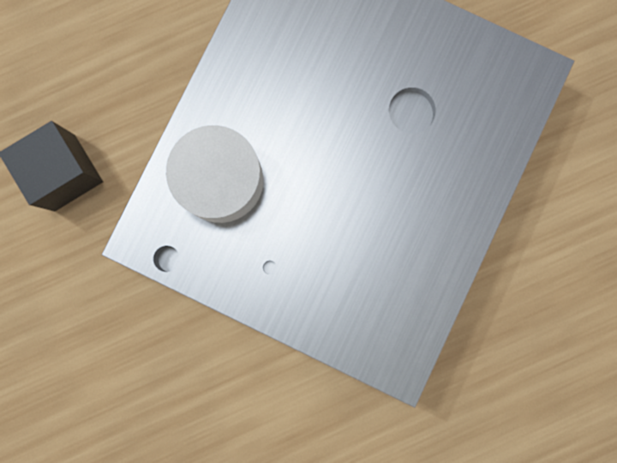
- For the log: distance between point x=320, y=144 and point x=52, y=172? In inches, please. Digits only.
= 5.3
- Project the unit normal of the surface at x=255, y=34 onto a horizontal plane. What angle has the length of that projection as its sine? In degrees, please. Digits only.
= 0
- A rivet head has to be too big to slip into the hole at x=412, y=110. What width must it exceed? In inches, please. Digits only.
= 0.9
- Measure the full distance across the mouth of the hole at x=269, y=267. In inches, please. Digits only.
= 0.3
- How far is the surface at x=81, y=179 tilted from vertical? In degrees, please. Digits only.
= 0
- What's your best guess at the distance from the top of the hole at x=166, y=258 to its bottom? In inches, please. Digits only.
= 0.4
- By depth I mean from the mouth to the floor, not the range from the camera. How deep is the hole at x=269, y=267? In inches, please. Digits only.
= 0.2
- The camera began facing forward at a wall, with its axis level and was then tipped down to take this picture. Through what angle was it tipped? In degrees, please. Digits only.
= 86
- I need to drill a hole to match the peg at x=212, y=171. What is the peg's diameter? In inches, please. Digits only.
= 1.7
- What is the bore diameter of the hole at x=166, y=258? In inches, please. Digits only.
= 0.5
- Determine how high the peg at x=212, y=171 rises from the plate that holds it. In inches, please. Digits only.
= 0.9
